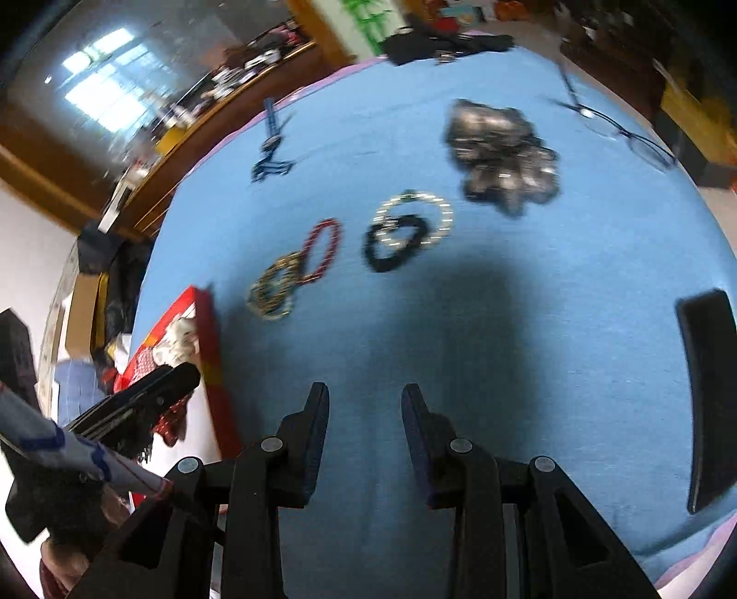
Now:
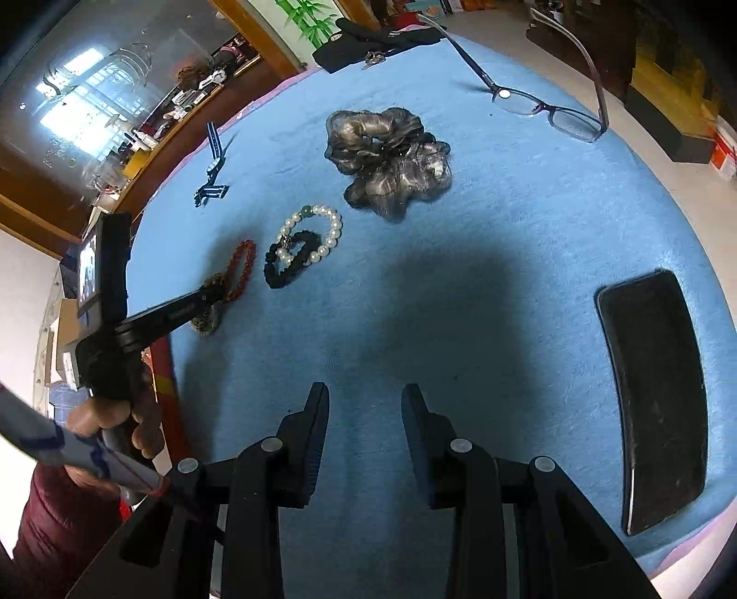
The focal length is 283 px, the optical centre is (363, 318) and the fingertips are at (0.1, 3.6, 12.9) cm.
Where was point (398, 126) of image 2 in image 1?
[516, 127]
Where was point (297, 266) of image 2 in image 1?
[404, 250]
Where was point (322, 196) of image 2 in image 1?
[422, 182]
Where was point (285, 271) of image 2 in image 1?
[393, 255]
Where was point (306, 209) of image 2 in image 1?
[407, 193]
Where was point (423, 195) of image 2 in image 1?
[540, 197]
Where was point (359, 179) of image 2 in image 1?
[483, 170]
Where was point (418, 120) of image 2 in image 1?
[529, 125]
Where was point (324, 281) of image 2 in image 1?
[437, 270]
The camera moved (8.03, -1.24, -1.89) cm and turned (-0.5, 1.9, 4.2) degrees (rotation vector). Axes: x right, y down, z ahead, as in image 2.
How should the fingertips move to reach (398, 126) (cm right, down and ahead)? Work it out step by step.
Same point in image 1: (516, 127)
Lens distortion: too large to triangulate
Depth by eye ≈ 19.0 cm
Right of the camera ≈ 2.8 cm
Down from the camera ≈ -15.5 cm
Offset = (right, down, depth) - fingertips = (2.8, -15.5, 19.0) - (0.1, 3.6, 12.9) = (2.7, -19.1, 6.1) cm
Between the fingers? no
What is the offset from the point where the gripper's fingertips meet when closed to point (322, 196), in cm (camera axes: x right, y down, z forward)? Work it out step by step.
Same point in image 1: (422, 182)
Lens distortion: too large to triangulate
Depth by eye ≈ 26.6 cm
Right of the camera ≈ -4.2 cm
Down from the camera ≈ -12.4 cm
Offset = (right, down, depth) - fingertips = (-4.2, -12.4, 26.6) - (0.1, 3.6, 12.9) = (-4.3, -16.0, 13.7) cm
Between the fingers? no
